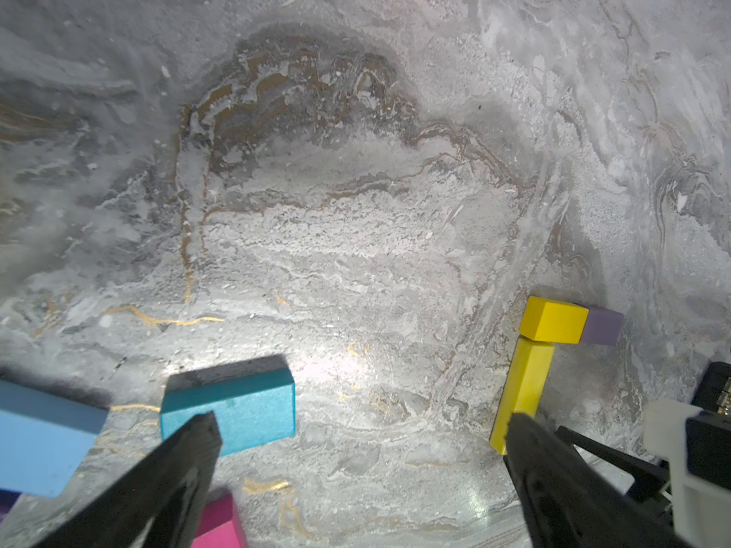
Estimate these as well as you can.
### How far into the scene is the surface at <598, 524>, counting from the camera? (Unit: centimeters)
It's about 6.4cm away.

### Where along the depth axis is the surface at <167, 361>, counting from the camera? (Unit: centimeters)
Approximately 14.4cm.

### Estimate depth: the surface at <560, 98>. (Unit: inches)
It's roughly 8.4in from the lens.

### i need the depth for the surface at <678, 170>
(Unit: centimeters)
30.3cm, roughly.

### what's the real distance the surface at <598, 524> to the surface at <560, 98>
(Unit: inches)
Around 9.4in.

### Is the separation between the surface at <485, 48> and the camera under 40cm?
yep

